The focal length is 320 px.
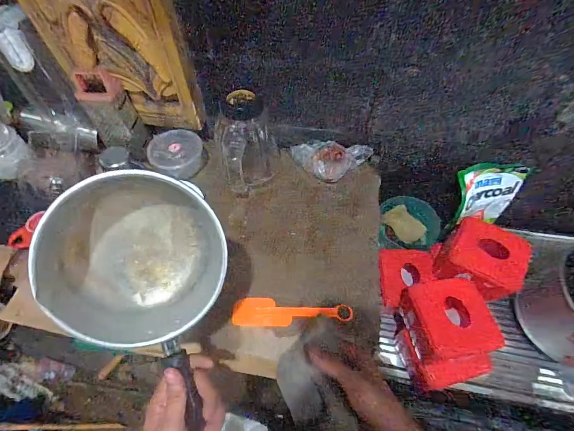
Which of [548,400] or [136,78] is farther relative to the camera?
[548,400]

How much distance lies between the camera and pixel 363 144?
27.98 inches

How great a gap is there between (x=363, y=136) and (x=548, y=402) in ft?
2.208

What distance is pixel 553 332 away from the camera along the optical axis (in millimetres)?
661

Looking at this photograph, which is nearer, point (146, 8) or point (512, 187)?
point (146, 8)

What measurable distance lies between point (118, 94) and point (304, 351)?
59.5 centimetres

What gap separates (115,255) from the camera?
0.391m

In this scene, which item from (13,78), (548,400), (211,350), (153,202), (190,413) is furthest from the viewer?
(548,400)

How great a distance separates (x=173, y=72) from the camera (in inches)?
23.82

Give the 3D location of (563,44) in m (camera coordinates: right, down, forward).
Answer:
(0.436, -0.269, 0.567)

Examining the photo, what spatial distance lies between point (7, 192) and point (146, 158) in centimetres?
32.4

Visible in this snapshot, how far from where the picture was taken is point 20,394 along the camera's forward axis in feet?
3.948

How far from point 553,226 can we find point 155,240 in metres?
0.766

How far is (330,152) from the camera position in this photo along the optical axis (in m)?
0.685

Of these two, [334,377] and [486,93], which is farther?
[486,93]

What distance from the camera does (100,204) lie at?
1.221 feet

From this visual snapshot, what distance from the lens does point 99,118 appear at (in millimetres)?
652

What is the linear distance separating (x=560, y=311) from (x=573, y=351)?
0.282ft

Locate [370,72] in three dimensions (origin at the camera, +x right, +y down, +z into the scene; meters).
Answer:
(0.161, -0.277, 0.665)

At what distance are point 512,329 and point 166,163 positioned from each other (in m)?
0.837

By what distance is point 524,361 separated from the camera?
2.361 feet

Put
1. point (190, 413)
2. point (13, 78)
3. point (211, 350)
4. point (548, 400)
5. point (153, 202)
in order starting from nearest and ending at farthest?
point (190, 413) → point (153, 202) → point (211, 350) → point (13, 78) → point (548, 400)

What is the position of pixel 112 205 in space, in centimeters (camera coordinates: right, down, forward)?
(-21.2, -1.2, 38.0)
